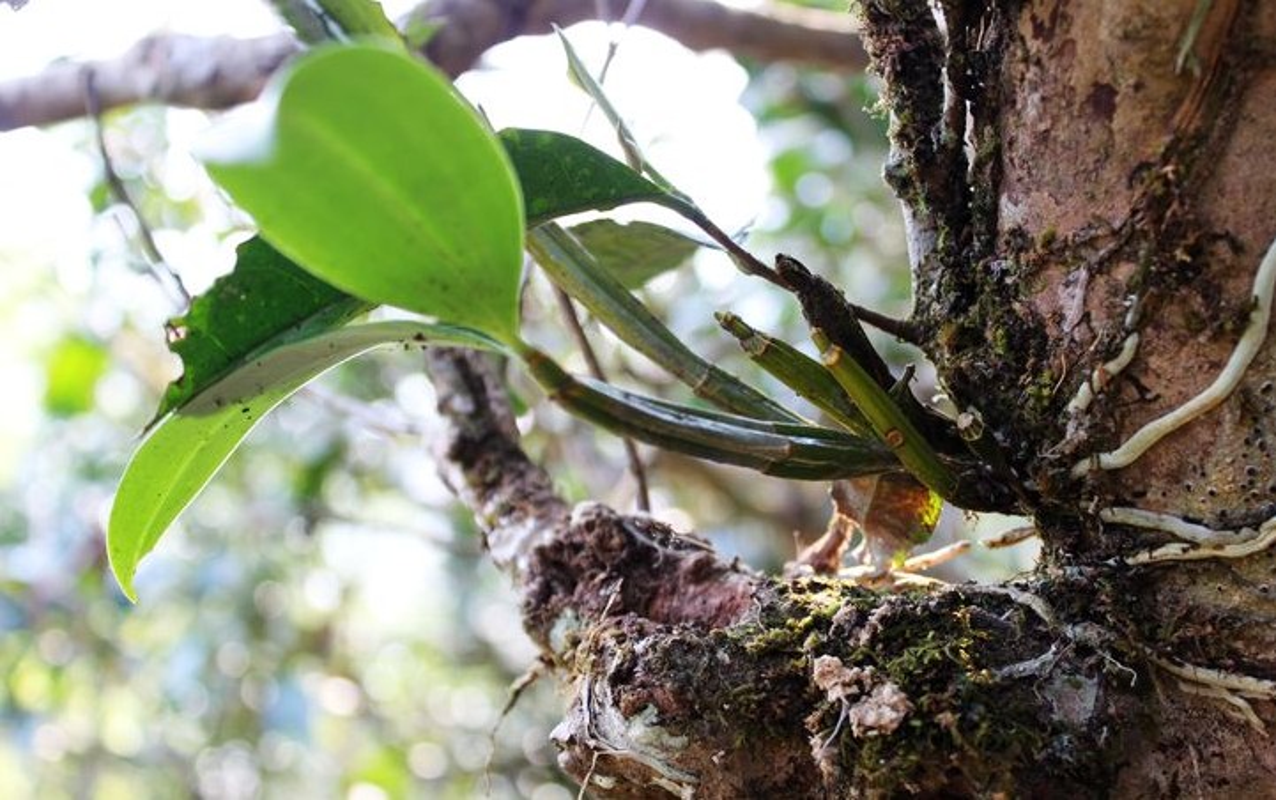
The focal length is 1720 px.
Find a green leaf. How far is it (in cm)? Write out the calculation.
Location: (230, 425)
Edge pixels: (107, 528), (453, 326)
Size in the image = √((453 - 107)² + (528 - 326)²) = 401 px
Real size ≈ 8.2 cm
Depth = focal length × real size / size in the image = 1720 × 8.2 / 401 = 35.2 cm
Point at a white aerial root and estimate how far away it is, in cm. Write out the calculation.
Location: (905, 569)
Edge pixels: (837, 576), (968, 549)
Size in the image = √((968 - 837)² + (576 - 549)²) = 134 px
Real size ≈ 3.3 cm
Depth = focal length × real size / size in the image = 1720 × 3.3 / 134 = 42.4 cm
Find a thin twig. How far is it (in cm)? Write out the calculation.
Location: (128, 202)
Edge pixels: (85, 71), (181, 307)
Size in the image = √((181 - 85)² + (307 - 71)²) = 255 px
Real size ≈ 8.0 cm
Depth = focal length × real size / size in the image = 1720 × 8.0 / 255 = 54.0 cm
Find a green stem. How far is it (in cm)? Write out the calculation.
Location: (887, 418)
Edge pixels: (813, 330), (951, 496)
Size in the image = √((951 - 813)² + (496 - 330)²) = 216 px
Real size ≈ 4.5 cm
Depth = focal length × real size / size in the image = 1720 × 4.5 / 216 = 35.8 cm
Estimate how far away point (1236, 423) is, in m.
0.325
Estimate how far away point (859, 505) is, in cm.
40.8
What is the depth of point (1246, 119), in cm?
31.7
